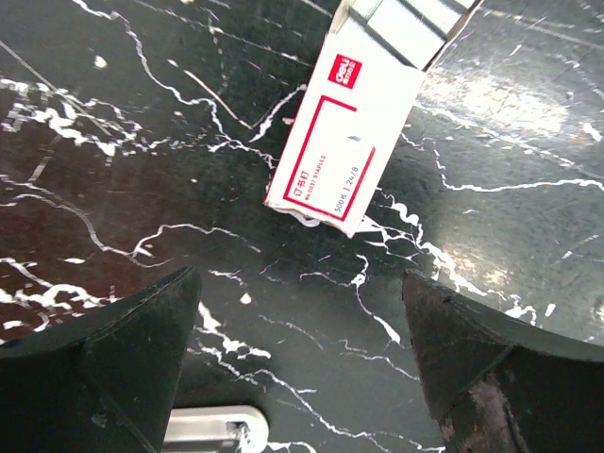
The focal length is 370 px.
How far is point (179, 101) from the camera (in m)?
0.159
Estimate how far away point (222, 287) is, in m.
0.187
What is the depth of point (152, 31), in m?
0.151
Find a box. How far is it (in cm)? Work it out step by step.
Position in the image: (382, 44)
Endpoints: (314, 70), (405, 120)
Span in the image = sqrt((405 - 314)**2 + (120 - 70)**2) = 104 px
Real span ~ 3.8 cm
Distance from the camera = focal length * real span / span in the image = 370 * 3.8 / 104 = 13.5 cm
